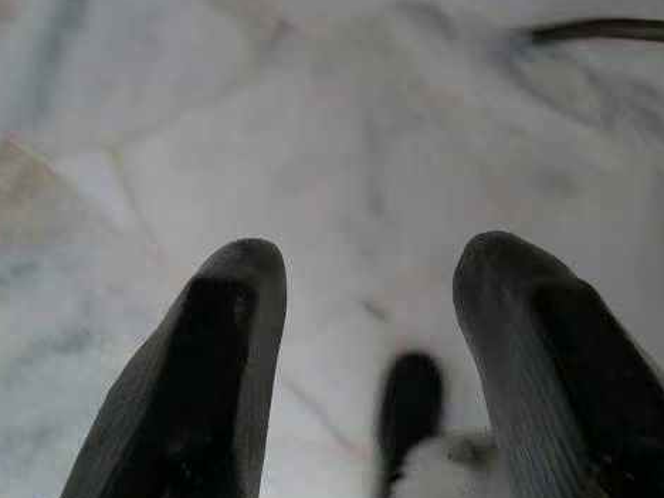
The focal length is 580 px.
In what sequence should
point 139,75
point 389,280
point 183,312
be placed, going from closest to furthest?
point 183,312 → point 389,280 → point 139,75

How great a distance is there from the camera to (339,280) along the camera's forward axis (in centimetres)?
68.6

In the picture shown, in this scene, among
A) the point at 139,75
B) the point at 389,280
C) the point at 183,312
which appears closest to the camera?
the point at 183,312

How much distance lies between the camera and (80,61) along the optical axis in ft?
2.643

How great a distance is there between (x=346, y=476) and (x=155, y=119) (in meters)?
0.514

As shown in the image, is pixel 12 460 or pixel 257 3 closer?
pixel 12 460

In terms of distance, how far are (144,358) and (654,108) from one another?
2.705 ft

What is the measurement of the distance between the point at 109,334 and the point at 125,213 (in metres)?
0.153

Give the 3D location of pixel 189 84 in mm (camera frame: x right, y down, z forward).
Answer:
(-197, -228, 785)

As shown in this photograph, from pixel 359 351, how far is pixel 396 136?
0.272 meters

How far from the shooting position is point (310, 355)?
0.672 metres

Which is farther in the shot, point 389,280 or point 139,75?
point 139,75

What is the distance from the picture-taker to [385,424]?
0.647 m

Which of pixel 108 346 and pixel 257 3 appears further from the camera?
pixel 257 3

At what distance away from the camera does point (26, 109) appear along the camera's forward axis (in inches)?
31.50

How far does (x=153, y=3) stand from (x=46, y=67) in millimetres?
179

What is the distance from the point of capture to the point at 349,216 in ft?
2.306

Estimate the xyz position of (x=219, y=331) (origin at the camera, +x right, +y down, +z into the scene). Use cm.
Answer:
(-1.3, 0.9, 6.5)

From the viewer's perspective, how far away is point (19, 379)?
0.708 metres

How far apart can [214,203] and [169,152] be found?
4.01 inches

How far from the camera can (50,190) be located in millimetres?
762

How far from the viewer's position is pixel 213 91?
0.780 m

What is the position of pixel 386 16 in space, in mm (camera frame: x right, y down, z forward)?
(77, -328, 794)
